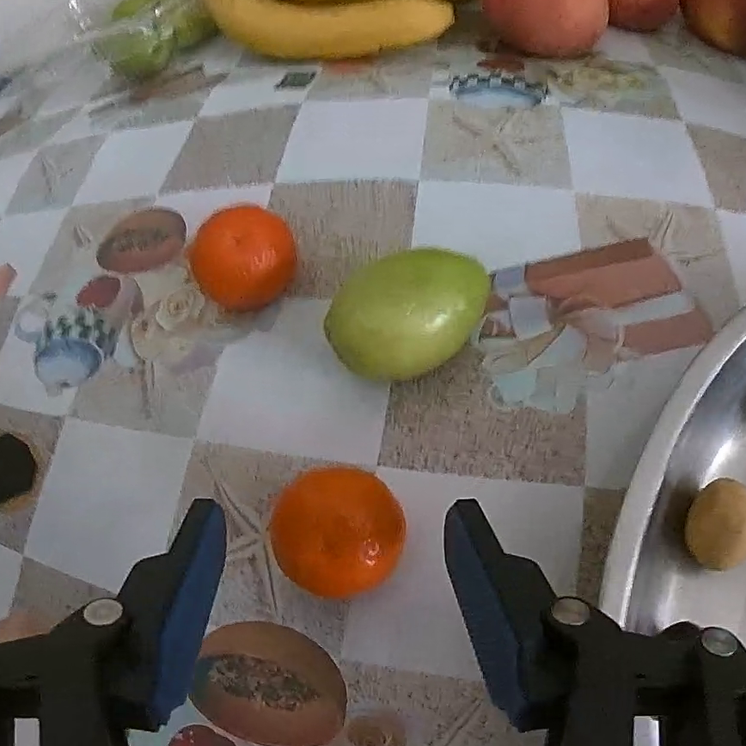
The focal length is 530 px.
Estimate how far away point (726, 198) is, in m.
0.176
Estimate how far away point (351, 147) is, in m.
0.233
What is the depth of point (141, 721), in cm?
6.2
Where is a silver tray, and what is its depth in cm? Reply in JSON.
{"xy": [720, 337], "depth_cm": 12.3}
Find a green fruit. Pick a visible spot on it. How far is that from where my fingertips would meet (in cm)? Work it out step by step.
Where the fingertips would meet: pixel (334, 522), depth ~ 12.9 cm
Green fruit: pixel (406, 313), depth ~ 15.1 cm
Forward = object depth - fingertip depth = 15.1 - 12.9 = 2.2 cm
Right of the fingertips ~ 2.1 cm
Down from the fingertips ~ -5.5 cm
Straight-line distance = sqrt(forward**2 + right**2 + down**2) = sqrt(2.2**2 + 2.1**2 + (-5.5)**2) = 6.3 cm
